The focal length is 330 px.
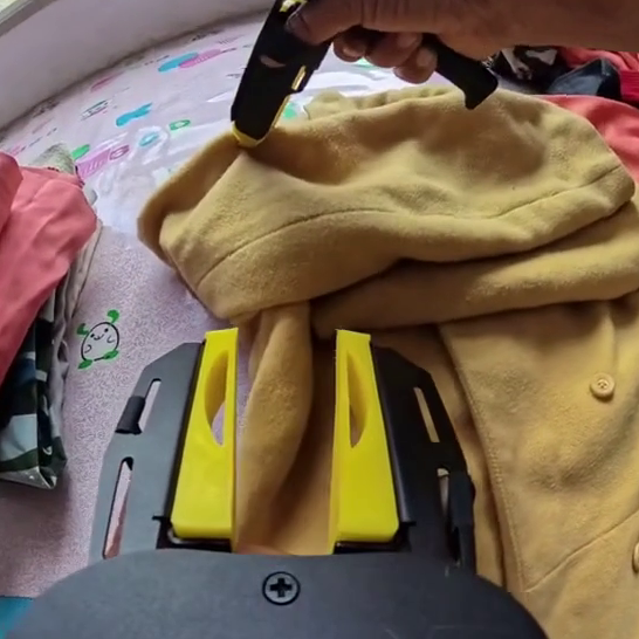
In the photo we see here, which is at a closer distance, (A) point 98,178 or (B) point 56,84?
(A) point 98,178

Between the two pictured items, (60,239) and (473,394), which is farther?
(60,239)

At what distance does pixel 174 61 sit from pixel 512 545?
1230 millimetres

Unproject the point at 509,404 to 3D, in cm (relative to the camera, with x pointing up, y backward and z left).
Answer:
(-5.0, -18.1, -11.8)

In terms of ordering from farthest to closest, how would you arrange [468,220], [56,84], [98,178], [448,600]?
1. [56,84]
2. [98,178]
3. [468,220]
4. [448,600]

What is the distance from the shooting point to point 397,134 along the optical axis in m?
0.25

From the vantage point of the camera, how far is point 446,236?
7.80 inches

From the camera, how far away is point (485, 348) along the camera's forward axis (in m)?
0.20

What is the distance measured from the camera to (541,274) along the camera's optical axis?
20.6 centimetres

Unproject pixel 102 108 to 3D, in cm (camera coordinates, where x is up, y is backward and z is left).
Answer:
(57.6, -64.4, 54.9)

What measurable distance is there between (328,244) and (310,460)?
126 mm

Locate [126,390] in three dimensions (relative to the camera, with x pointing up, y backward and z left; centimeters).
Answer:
(-5.9, -24.3, 16.3)

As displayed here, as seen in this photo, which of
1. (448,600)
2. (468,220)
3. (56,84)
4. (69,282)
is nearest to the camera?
(448,600)

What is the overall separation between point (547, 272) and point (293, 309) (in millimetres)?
182

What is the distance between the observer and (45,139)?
627 mm

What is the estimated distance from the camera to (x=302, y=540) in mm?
153

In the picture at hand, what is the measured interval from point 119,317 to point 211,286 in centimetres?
15.1

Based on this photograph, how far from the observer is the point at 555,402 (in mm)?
183

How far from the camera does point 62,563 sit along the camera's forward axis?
0.535 feet

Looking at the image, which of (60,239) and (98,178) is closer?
(60,239)

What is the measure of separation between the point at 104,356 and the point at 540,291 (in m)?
0.36

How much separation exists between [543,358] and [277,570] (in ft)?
0.72

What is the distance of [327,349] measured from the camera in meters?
0.21
